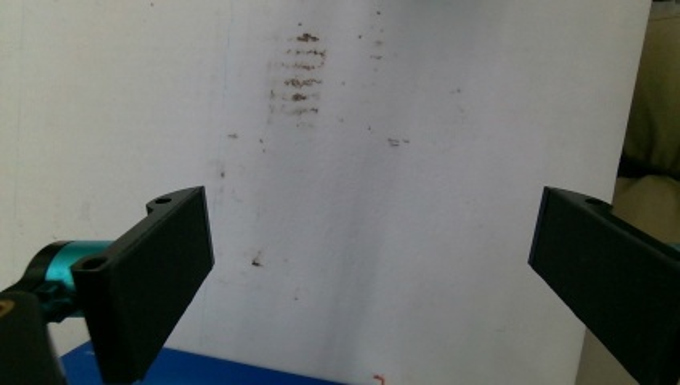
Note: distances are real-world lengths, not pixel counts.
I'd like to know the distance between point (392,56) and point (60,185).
Approximately 29.5cm
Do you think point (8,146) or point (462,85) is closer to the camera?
Point (462,85)
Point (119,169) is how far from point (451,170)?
Approximately 26.8cm
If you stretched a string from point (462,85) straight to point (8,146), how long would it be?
Approximately 37.9cm
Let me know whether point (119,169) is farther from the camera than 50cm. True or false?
False
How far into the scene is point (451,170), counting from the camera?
Approximately 26.0cm
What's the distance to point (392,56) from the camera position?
Approximately 25.9cm
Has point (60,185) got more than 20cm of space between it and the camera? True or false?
True
